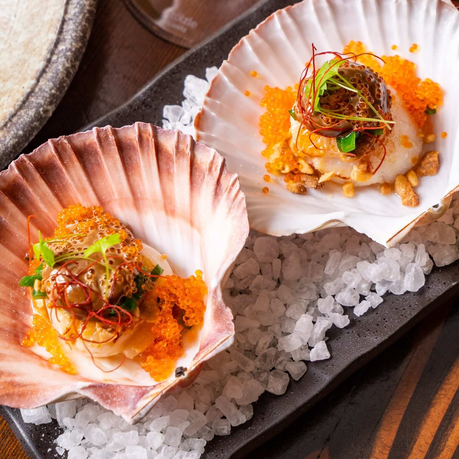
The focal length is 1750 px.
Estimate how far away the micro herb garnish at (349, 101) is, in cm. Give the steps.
Endpoints: (297, 98), (389, 98)
Actual size ≈ 2.8 cm
Apparent size = 389 − 297 = 92 px
Distance from the camera = focal length × actual size / apparent size = 1750 × 2.8 / 92 = 53.3 cm
